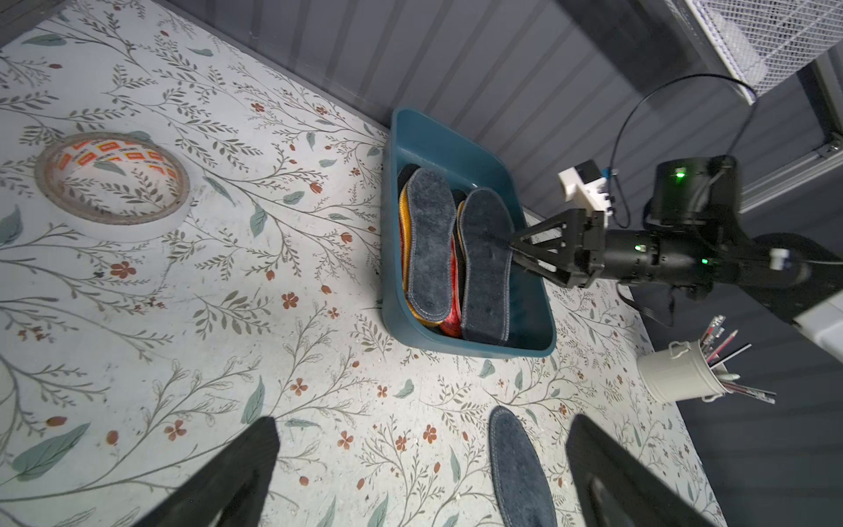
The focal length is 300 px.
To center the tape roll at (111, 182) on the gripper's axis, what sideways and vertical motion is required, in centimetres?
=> Move 27.1 centimetres to the left and 3.1 centimetres up.
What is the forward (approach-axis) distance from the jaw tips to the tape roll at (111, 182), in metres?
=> Close to 0.198 metres.
